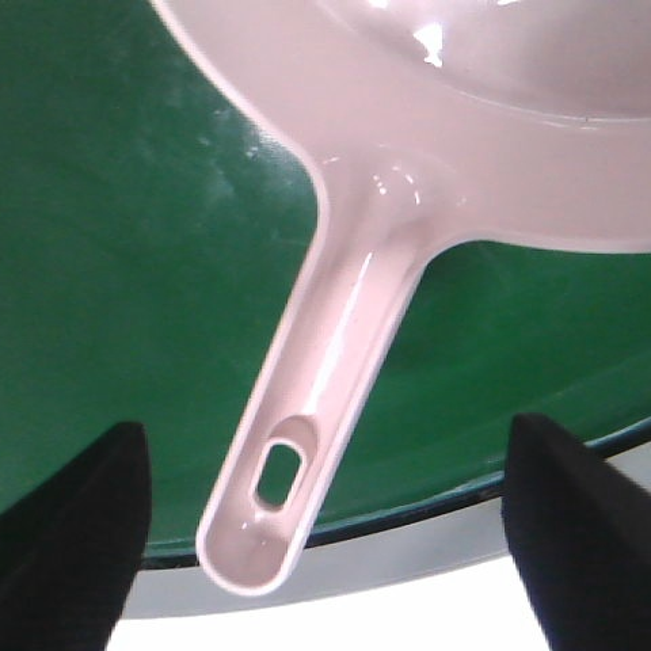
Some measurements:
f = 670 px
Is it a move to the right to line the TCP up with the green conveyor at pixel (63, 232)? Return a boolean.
false
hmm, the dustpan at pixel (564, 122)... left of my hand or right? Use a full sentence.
Aligning the TCP with the dustpan at pixel (564, 122) requires a shift to the right.
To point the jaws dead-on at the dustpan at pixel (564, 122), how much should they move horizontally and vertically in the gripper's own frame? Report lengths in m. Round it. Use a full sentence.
The in-plane displacement from the gripper axis to the dustpan at pixel (564, 122) amounts to 0.07 meters to the right and 0.05 meters up.
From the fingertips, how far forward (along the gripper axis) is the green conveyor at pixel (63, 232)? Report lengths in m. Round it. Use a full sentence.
Along the tool axis, the green conveyor at pixel (63, 232) sits beyond the tool tip by 0.18 meters.
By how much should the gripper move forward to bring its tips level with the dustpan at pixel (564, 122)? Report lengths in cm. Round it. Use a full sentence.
Along the gripper's pointing direction, the dustpan at pixel (564, 122) lies ahead of the fingertips by 9 centimeters.
